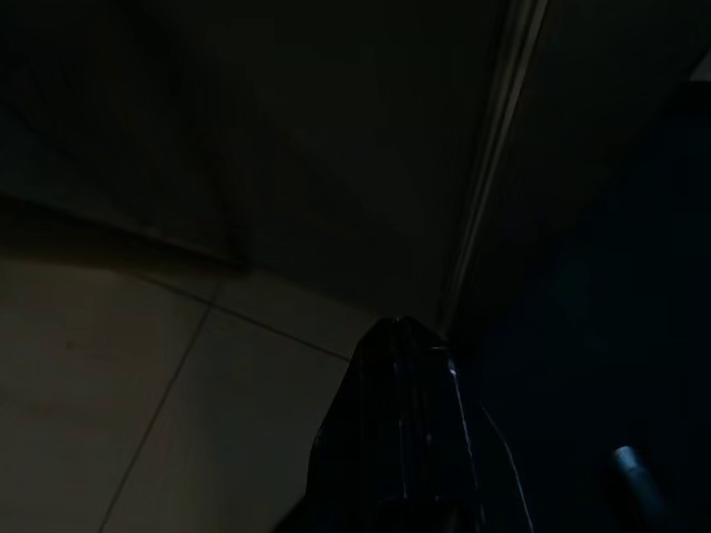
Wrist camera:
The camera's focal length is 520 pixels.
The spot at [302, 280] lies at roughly 773 millimetres from the camera.
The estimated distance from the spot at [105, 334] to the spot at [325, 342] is 360 millimetres.
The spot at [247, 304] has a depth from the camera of 806 millimetres.
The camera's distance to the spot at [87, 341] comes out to 834 millimetres.
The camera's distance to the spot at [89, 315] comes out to 845 millimetres.
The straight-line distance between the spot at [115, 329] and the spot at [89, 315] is 55 millimetres.
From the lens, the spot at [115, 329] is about 831 millimetres away.
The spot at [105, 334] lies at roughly 831 millimetres from the camera.
